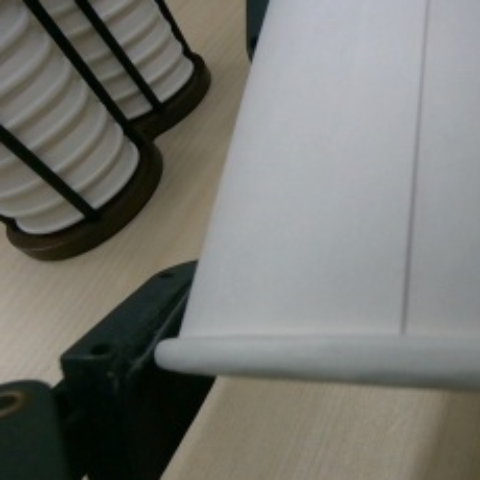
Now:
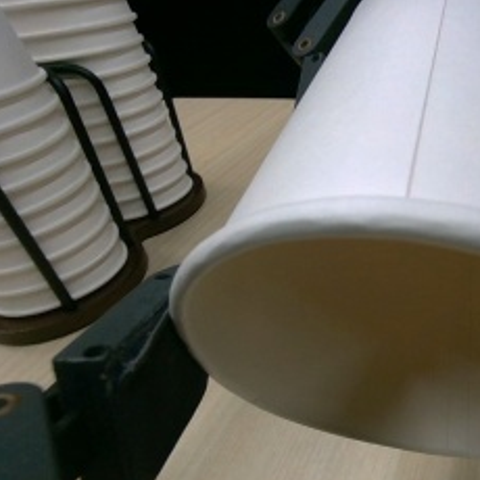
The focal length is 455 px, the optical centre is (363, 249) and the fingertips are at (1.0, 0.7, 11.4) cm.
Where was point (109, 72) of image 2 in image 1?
out of view
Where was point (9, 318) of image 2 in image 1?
[42, 235]
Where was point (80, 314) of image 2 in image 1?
[105, 223]
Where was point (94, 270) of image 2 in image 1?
[108, 175]
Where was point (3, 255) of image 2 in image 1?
[10, 173]
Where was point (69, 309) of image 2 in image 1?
[94, 220]
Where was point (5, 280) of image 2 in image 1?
[23, 199]
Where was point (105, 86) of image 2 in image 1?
out of view
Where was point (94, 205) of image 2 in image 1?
[87, 106]
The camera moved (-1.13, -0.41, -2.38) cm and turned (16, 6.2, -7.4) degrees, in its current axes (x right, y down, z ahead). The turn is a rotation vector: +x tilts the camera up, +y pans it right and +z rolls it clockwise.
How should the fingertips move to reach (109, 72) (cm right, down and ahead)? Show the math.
In image 1: out of view, so can't triangulate
Depth ≈ 28.4 cm
Right of the camera ≈ -16.0 cm
Down from the camera ≈ -11.2 cm
Offset = (right, down, depth) − fingertips = (-16.0, -11.2, 28.4) − (1.0, 0.7, 11.4) = (-17.0, -11.9, 17.0) cm
Would the fingertips close on that exact spot? no
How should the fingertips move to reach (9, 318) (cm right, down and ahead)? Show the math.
In image 1: (42, 235)
Lens distortion: small
With the camera's turn undone = (42, 235) rotated by (-16, -6.2, 7.4) degrees = (-49, 319)
Disparity in x = -49 − 9 = -58 px
Pixels from centre = -49 − 363 = -412 px
Depth = (focal length × move right − pixels from centre × move ahead) ÷ disparity = (455 × (-1.13) − (-412) × (-2.38)) ÷ (-58) = (-514.15 − 980.56) ÷ (-58) = -1494.71 ÷ (-58) = 25.8 cm
Right of the camera ≈ -20.3 cm
Down from the camera ≈ 4.0 cm
Offset = (right, down, depth) − fingertips = (-20.3, 4.0, 25.8) − (1.0, 0.7, 11.4) = (-21.3, 3.3, 14.4) cm
Would the fingertips close on that exact spot? no
